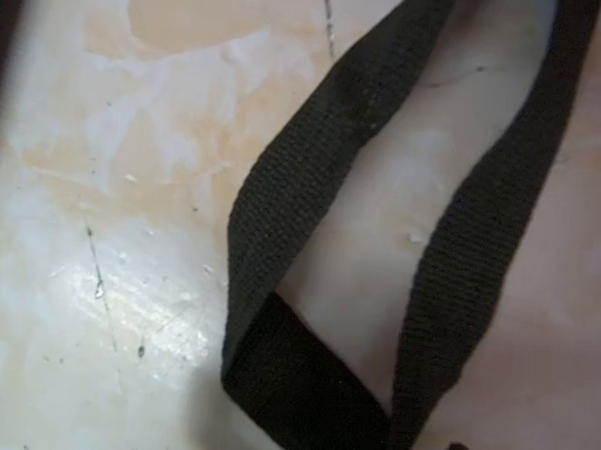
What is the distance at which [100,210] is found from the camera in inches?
4.36

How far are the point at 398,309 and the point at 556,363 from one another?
3.9 cm

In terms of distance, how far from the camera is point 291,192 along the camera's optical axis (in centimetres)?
9.6

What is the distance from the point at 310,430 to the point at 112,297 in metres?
0.061

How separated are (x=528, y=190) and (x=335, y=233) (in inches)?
1.77

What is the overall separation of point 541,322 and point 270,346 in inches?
2.57

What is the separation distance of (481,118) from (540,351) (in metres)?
0.054

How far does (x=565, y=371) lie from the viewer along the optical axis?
0.102m

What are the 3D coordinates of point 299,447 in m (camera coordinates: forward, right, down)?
(0.104, 0.000, 0.051)

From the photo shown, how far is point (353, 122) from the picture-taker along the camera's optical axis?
0.095 metres

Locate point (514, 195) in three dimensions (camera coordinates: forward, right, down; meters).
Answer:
(0.097, 0.048, -0.006)

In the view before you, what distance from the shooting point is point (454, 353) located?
10.0 cm

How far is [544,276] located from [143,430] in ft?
0.357

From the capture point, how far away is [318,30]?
0.103 metres

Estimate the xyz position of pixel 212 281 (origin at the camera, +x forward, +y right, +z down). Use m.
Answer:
(0.109, -0.023, 0.014)

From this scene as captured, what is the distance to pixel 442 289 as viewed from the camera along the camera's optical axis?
97 millimetres

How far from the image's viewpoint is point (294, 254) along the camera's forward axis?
97 mm

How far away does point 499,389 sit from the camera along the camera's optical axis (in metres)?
0.104
